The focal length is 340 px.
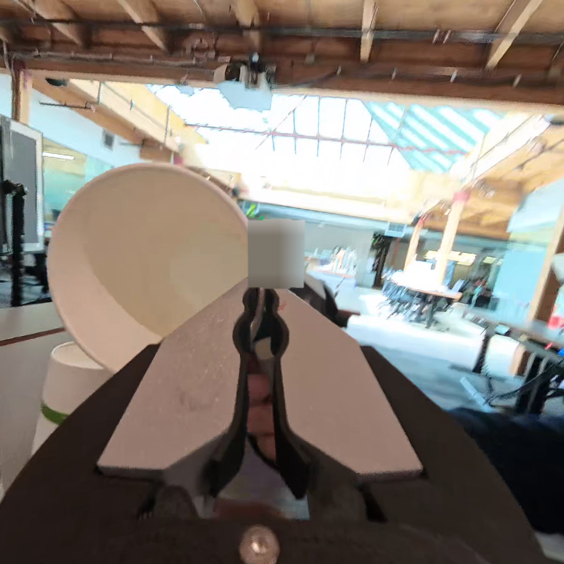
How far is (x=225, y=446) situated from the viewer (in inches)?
2.60

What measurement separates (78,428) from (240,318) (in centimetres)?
5.2

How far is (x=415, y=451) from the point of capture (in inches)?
2.61

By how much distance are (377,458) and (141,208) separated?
0.468 ft

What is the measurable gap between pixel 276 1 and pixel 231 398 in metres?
4.659

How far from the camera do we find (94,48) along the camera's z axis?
477.7 cm

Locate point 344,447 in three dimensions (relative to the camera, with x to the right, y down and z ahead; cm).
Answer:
(1.2, 3.4, 6.6)

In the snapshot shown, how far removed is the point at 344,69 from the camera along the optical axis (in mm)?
4134

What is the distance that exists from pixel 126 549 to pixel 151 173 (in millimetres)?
136

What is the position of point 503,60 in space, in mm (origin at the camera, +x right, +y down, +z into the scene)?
(2233, -2212, 3820)

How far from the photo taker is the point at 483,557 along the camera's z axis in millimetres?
50

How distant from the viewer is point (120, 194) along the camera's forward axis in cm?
15.1

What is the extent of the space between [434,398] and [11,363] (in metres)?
3.024

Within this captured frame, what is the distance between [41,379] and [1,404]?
0.070m

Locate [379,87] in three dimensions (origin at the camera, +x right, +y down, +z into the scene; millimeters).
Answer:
(1070, -2154, 4115)

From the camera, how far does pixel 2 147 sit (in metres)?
0.757

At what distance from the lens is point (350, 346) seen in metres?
0.095

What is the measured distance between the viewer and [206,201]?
0.502ft
